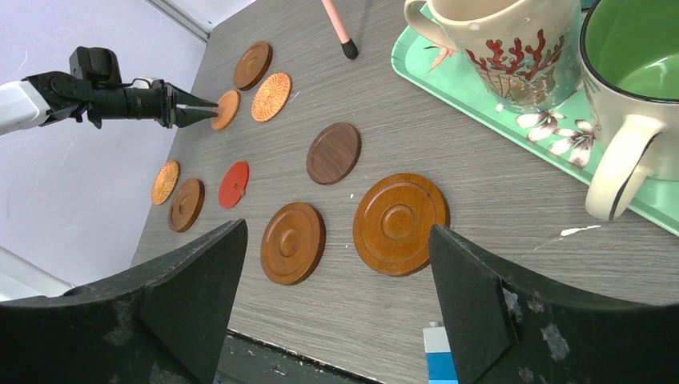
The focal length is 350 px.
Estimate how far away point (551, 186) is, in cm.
29.1
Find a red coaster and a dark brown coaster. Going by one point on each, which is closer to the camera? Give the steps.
Red coaster: at (234, 183), depth ≈ 59.7 cm
Dark brown coaster: at (333, 154), depth ≈ 46.2 cm
Depths: 46.2 < 59.7
Closer to the camera: dark brown coaster
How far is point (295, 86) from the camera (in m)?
0.59
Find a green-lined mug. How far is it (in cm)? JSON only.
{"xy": [628, 35], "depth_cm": 23.2}
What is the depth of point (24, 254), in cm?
68.1
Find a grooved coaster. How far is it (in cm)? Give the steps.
Position in the image: (402, 207)
Edges: (375, 269), (422, 177)
Span in pixels = sqrt((422 - 375)^2 + (269 - 177)^2) = 103 px
Actual span ≈ 10.7 cm
Depth = focal length * actual span / span in pixels = 350 * 10.7 / 103 = 36.4 cm
